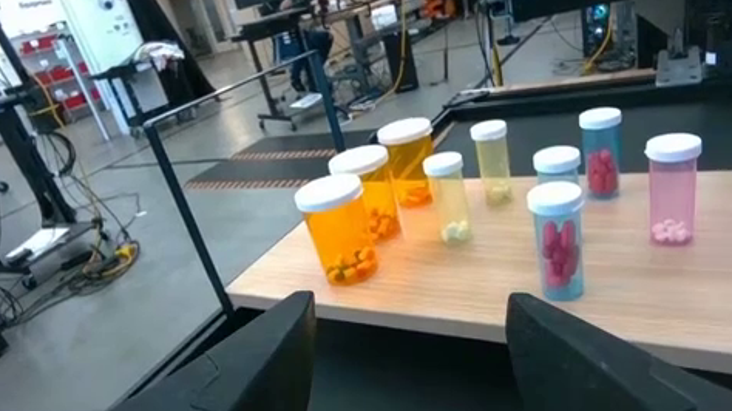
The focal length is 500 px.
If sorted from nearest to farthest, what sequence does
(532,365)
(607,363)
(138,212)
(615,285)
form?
(607,363) < (532,365) < (615,285) < (138,212)

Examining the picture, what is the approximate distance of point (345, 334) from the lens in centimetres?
35.1

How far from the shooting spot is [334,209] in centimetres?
33.0

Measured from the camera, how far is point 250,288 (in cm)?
38.3

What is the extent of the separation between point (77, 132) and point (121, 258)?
225.3 cm

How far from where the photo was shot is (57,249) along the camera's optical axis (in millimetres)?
2452

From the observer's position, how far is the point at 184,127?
4014 millimetres

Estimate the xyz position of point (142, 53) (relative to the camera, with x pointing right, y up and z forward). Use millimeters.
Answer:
(-1522, 1033, 3434)

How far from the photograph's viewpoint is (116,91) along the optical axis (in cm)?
359.0

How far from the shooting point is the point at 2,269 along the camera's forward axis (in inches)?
87.46

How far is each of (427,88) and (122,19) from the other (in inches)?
81.83

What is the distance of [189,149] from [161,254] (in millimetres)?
1512

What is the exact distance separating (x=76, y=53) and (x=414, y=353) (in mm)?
3936

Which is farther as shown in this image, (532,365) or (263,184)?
(263,184)

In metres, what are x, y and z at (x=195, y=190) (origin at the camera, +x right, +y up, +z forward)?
(-0.913, 0.076, 2.679)

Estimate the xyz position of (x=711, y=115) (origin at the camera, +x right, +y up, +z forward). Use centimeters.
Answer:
(36.0, 9.4, 51.9)

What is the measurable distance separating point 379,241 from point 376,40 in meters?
3.087

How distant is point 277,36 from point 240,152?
73.7cm

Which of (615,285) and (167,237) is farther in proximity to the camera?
(167,237)

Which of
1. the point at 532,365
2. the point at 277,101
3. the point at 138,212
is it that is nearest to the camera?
the point at 532,365

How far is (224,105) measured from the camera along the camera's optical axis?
416.2 cm

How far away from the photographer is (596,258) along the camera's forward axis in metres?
0.300

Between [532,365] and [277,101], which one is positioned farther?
[277,101]
